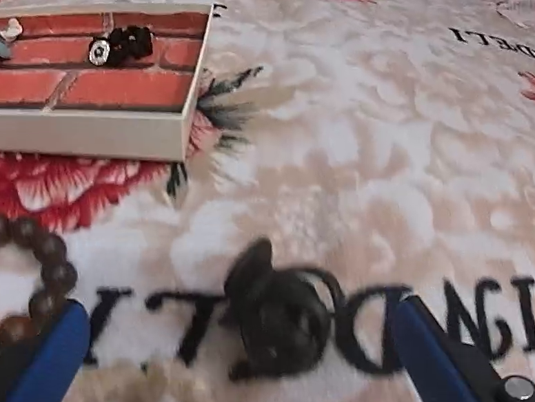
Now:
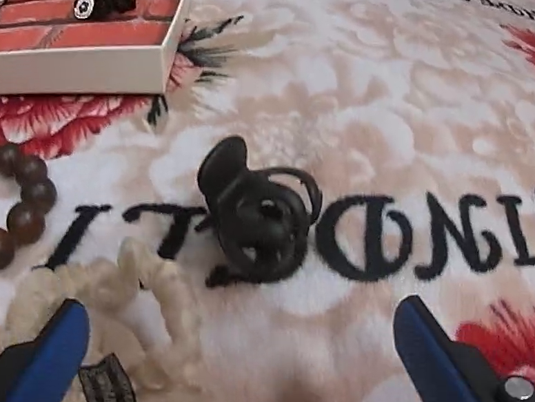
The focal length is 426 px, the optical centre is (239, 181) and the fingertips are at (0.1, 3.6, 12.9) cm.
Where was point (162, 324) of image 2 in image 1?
out of view
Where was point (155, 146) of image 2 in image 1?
[175, 223]
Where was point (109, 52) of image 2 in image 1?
[127, 119]
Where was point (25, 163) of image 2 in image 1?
[43, 240]
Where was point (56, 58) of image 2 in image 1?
[70, 121]
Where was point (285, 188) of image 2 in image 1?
[308, 291]
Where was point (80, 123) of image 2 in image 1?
[98, 192]
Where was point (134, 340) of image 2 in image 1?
out of view
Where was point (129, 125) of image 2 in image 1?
[148, 196]
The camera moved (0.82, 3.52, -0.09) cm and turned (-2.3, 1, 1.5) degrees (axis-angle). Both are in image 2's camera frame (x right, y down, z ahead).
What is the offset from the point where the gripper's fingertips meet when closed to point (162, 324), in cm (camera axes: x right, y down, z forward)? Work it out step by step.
Match in image 1: out of view, so can't triangulate
Depth ~ 15.6 cm
Right of the camera ~ -3.0 cm
Down from the camera ~ 5.5 cm
From the fingertips = (right, down, depth) - fingertips = (-3.0, 5.5, 15.6) - (0.1, 3.6, 12.9) = (-3.1, 1.9, 2.7) cm
Would closing now pinch that exact spot? no
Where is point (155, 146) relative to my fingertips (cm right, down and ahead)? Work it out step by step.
Match in image 1: (175, 223)
Lens distortion: small
Corrected for the turn = (175, 223) rotated by (2.3, -1, -1.5) degrees = (168, 208)
Shift in y = 208 - 146 = 62 px
Pixels from centre = 208 - 181 = 27 px
Depth = (focal length * move down - pixels from centre * move ahead) / shift = (426 * 3.52 - 27 * (-0.09)) / 62 = (1499.52 - (-2.43)) / 62 = 1501.95 / 62 = 24.2 cm
Right of the camera = (x - centre x) * depth / focal length = (155 - 239) * 24.2 / 426 = -4.8 cm
Down from the camera = (y - centre y) * depth / focal length = (146 - 181) * 24.2 / 426 = -2.0 cm
From the fingertips = (right, down, depth) - fingertips = (-4.8, -2.0, 24.2) - (0.1, 3.6, 12.9) = (-4.9, -5.6, 11.3) cm
Would closing now pinch that exact spot? no
